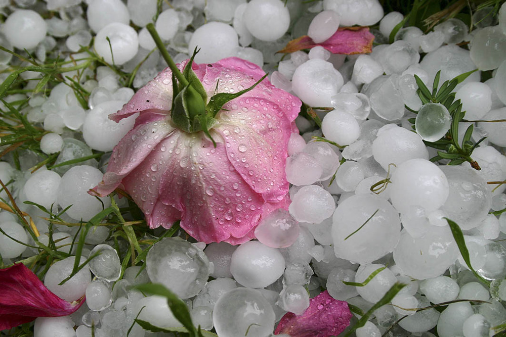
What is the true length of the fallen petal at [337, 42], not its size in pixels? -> ~44 mm
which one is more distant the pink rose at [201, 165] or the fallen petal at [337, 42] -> the fallen petal
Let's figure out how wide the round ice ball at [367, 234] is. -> ~27 mm
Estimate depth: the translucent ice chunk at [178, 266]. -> ~264 mm
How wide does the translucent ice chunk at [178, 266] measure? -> ~24 mm
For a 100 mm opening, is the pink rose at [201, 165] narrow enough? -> yes
